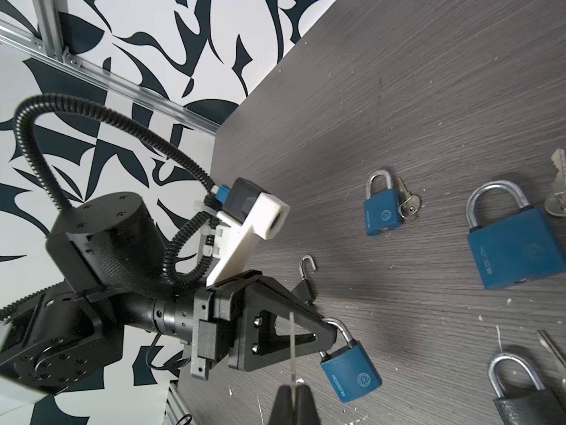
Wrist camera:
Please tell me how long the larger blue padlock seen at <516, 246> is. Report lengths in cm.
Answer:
7.0
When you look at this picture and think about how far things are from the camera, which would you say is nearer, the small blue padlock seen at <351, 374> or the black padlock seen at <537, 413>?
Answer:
black padlock
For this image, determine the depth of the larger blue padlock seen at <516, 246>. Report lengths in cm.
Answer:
17.2
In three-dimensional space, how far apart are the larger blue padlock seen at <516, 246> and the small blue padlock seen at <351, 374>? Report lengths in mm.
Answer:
141
